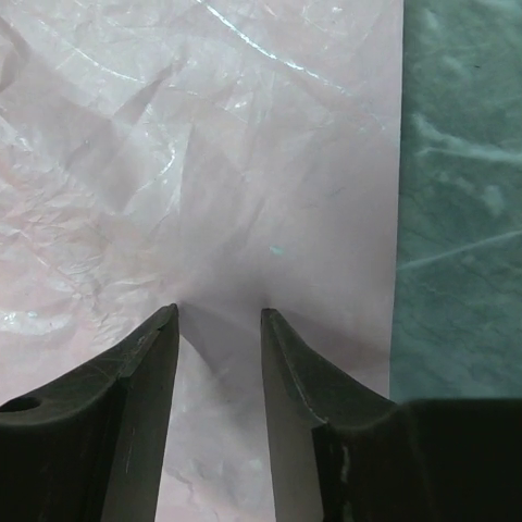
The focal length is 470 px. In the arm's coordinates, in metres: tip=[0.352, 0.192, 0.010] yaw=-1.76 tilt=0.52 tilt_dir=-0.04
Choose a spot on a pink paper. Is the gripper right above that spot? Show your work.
Pink paper: pixel (129, 151)
Going straight down, the gripper lands at: (218, 313)
Error right in the image ≈ -0.024 m
Error up in the image ≈ 0.051 m
Image right, in the arm's axes = (cos(yaw), sin(yaw)) = (cos(-1.76), sin(-1.76)) = (-0.188, -0.982)
Image up, in the arm's axes = (-sin(yaw), cos(yaw)) = (0.982, -0.188)
Move = error right × image right + error up × image up = -0.024 × (-0.188, -0.982) + 0.051 × (0.982, -0.188) = (0.055, 0.014) m
New position = tip + move = (0.352, 0.192) + (0.055, 0.014) = (0.407, 0.206) m
Distance to move = √(0.055² + 0.014²) = 0.057 m
Lined up (within 0.02 m)? 0.057 ≥ 0.02, so no
